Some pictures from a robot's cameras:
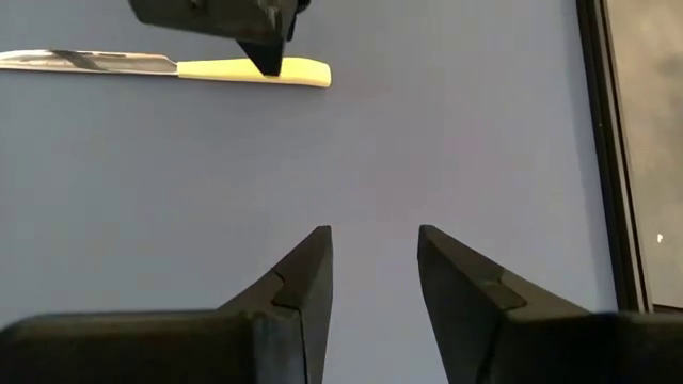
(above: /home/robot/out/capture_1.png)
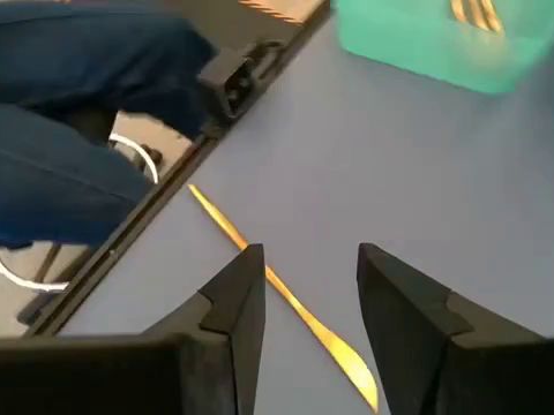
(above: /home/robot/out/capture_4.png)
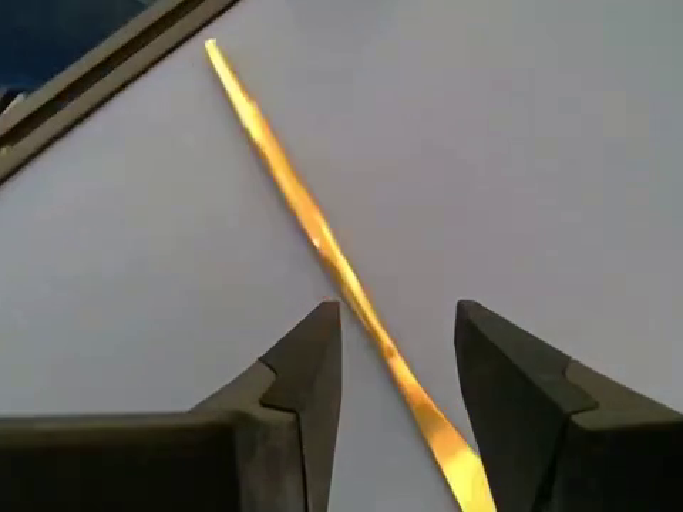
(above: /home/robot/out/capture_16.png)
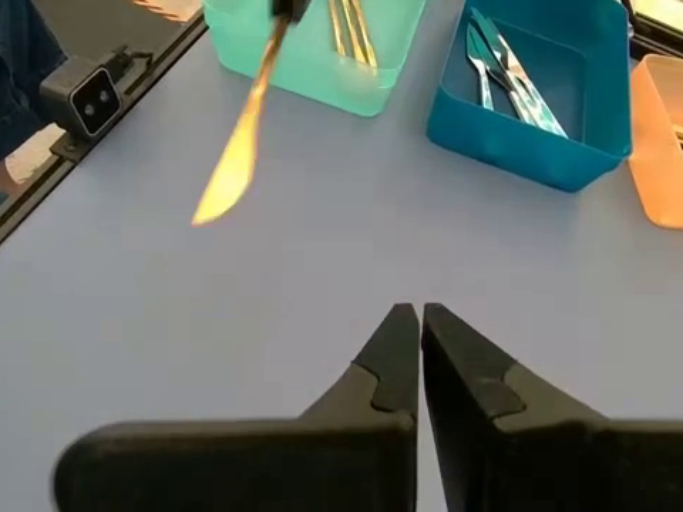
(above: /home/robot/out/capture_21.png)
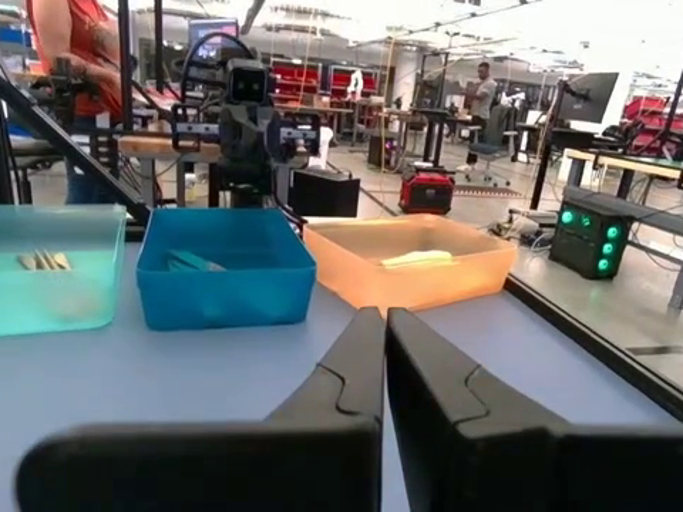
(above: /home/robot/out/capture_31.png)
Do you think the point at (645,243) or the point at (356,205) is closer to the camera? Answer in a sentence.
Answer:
Of the two, the point at (645,243) and the point at (356,205), the one nearest the camera is the point at (356,205).
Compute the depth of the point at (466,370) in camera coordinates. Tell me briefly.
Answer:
The point at (466,370) sits 73 millimeters from the camera.
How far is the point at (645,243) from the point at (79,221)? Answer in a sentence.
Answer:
The real-world distance between the point at (645,243) and the point at (79,221) is approximately 4066 millimeters.
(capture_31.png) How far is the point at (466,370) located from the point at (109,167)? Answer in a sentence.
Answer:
Measured point to point, the point at (466,370) and the point at (109,167) are 2240 millimeters apart.
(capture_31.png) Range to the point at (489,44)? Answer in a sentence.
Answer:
By my estimate, the point at (489,44) is 4963 millimeters from the camera.
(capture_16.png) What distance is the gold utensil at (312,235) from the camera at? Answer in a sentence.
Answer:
The distance between the lens and the gold utensil at (312,235) is 173 millimeters.
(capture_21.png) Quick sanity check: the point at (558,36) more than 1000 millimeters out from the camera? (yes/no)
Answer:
no
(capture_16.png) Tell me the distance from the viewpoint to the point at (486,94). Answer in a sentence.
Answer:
The distance between the lens and the point at (486,94) is 191 millimeters.
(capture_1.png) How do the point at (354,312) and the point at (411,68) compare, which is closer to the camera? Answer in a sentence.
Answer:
Of the point at (411,68) and the point at (354,312), the one nearer the lens is the point at (354,312).
